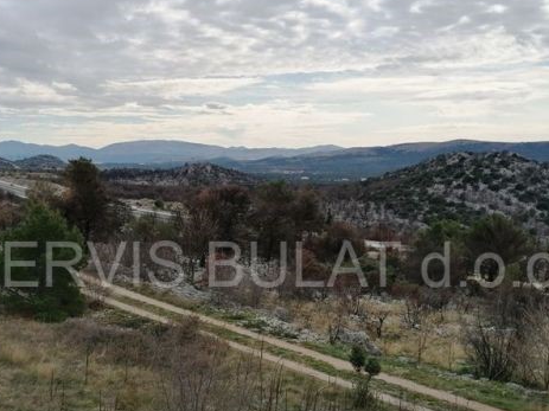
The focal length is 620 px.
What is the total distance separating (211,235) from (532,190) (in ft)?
172

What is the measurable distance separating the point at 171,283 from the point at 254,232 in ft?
35.3

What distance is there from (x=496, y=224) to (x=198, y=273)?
1612 centimetres

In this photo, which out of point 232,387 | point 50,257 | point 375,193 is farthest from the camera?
point 375,193

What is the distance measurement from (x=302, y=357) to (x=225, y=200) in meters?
20.9

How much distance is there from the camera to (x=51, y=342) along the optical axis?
11.0 metres

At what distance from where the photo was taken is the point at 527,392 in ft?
41.1

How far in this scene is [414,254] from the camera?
33.8 m

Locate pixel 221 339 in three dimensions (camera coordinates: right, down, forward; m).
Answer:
(-1.29, 3.25, 14.64)

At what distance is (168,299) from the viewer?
20989 mm

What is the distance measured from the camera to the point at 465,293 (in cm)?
2940

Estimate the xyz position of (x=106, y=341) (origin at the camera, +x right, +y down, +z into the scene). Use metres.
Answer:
(-3.32, 2.69, 11.73)

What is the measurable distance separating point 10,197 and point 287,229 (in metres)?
31.7

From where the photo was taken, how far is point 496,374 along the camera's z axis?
46.6 ft

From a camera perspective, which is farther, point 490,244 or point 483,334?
point 490,244

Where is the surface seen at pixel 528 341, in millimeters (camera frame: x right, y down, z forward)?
(5775, 3153, 14547)

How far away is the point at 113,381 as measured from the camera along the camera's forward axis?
890 centimetres

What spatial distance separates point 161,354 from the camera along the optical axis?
11103 mm

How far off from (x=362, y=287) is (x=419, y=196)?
44.1 m

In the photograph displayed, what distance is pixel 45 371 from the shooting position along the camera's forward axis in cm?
879

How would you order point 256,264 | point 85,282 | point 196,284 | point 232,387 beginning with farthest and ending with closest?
point 256,264 > point 196,284 > point 85,282 > point 232,387

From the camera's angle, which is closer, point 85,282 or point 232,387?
point 232,387

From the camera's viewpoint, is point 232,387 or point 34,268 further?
point 34,268
